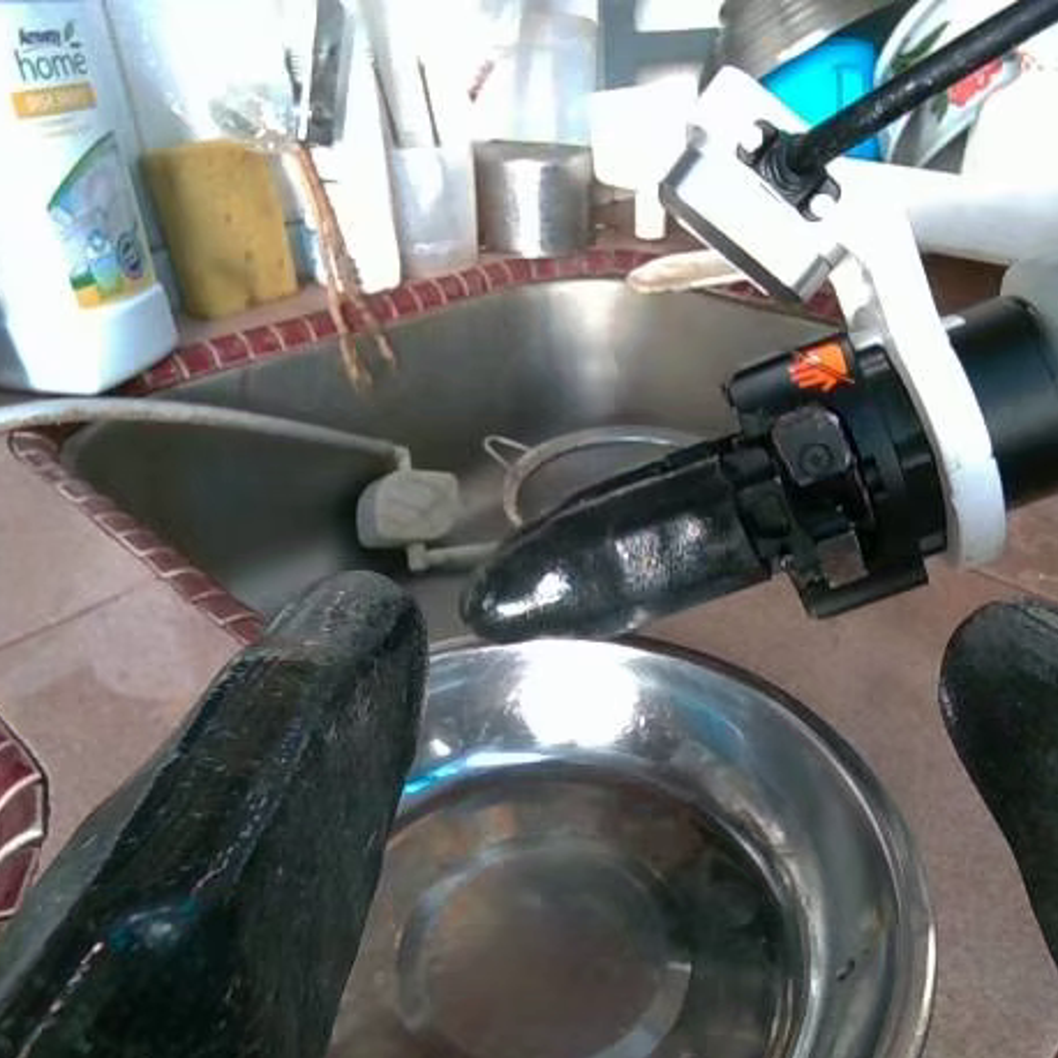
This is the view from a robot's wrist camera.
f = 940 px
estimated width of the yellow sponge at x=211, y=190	7 cm
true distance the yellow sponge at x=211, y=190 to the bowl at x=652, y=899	47 cm
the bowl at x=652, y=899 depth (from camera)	20 cm
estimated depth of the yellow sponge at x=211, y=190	51 cm
